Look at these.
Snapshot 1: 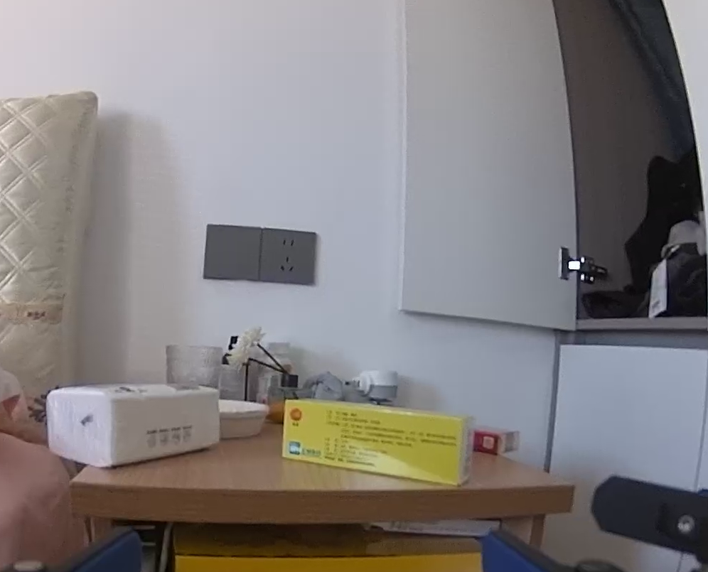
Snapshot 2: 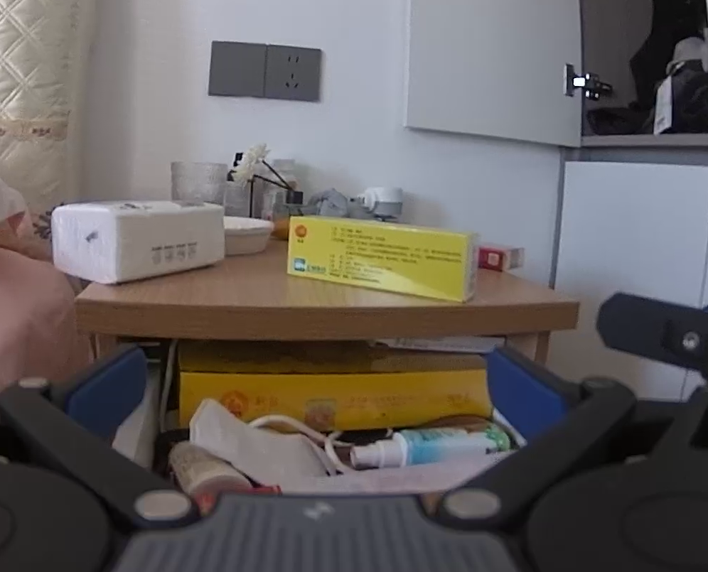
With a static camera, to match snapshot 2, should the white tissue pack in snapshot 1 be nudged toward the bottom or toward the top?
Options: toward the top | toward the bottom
toward the top
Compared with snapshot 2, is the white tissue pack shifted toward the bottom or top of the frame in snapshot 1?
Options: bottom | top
bottom
